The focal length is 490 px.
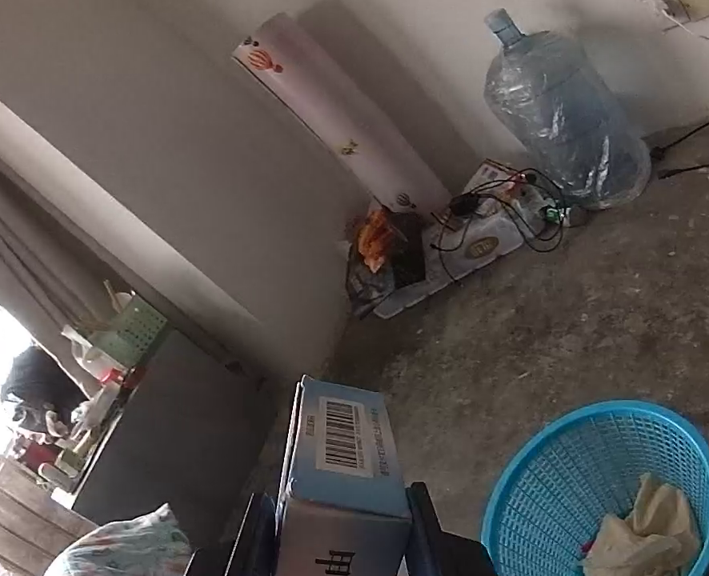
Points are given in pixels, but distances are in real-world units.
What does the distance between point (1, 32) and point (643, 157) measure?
173.1 cm

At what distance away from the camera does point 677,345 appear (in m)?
0.677

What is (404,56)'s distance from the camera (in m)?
1.262

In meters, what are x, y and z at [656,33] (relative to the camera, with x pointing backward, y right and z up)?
(-0.903, 0.709, 0.650)

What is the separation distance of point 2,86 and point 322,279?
44.78 inches

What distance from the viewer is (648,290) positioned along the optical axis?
799mm

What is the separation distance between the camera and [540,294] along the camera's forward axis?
3.320 ft

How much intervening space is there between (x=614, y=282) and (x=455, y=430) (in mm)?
433

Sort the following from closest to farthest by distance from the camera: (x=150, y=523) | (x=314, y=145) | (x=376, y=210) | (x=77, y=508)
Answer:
(x=150, y=523), (x=77, y=508), (x=376, y=210), (x=314, y=145)

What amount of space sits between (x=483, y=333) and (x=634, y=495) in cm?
56.9

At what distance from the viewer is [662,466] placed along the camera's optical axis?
0.451 metres

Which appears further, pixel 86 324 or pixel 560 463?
pixel 86 324

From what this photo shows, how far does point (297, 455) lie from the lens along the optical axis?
0.366ft

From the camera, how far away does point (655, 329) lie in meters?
0.732

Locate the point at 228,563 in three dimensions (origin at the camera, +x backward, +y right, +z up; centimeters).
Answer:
(-8.3, -2.5, -5.3)

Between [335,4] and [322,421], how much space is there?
1.362m

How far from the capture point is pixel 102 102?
118.9cm

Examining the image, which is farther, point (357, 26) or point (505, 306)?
point (357, 26)

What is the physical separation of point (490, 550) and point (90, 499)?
1.004m

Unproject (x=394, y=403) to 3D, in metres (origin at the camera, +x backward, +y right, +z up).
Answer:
(-1.094, 0.091, -0.260)

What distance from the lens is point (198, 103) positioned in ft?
4.586

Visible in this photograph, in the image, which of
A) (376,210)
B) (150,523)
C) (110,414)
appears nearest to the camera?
(150,523)

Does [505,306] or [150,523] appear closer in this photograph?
[150,523]
